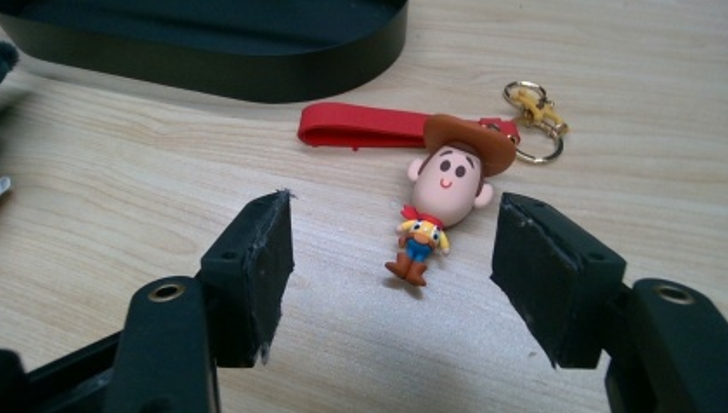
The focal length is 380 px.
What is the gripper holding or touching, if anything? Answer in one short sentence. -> The gripper is open and isn't holding anything.
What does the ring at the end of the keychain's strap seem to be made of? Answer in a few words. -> Shiny metal
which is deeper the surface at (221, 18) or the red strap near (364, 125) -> surface at (221, 18)
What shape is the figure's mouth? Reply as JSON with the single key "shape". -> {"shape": "curved smile"}
